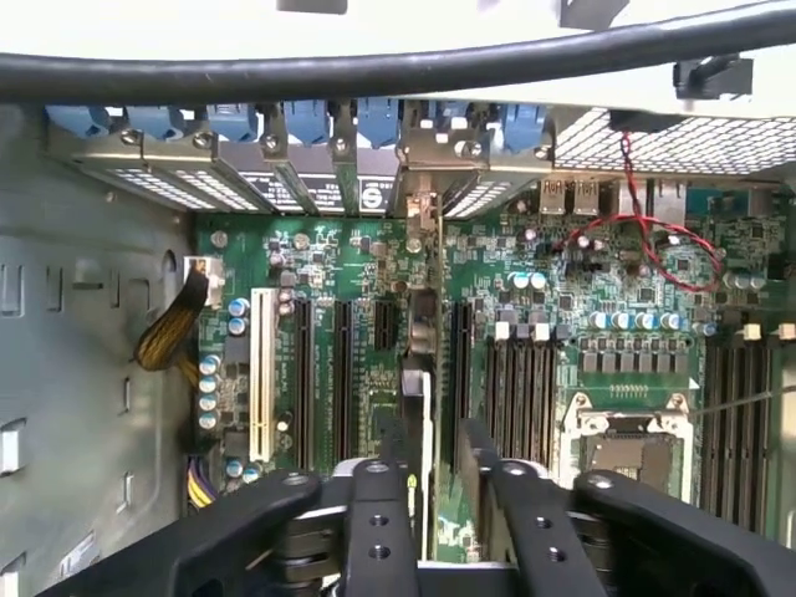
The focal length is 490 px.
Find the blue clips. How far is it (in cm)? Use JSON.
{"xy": [305, 118], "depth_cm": 13.1}
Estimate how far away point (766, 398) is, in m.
0.271
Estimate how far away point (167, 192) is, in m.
0.187
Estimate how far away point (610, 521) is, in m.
0.096
